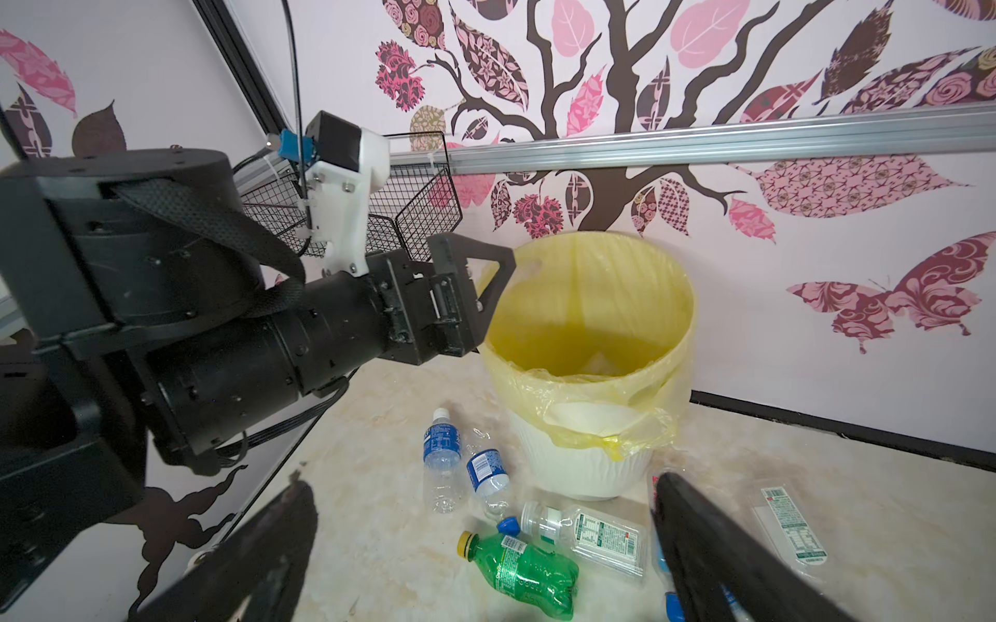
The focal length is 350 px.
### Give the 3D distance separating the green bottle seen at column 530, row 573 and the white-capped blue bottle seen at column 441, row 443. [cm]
I'd say 21.9 cm.

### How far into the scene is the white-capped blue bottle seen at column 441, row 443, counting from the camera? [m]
0.583 m.

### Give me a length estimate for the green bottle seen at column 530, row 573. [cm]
About 15.8 cm, I think.

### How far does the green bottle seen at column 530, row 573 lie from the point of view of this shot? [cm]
43.2 cm or so.

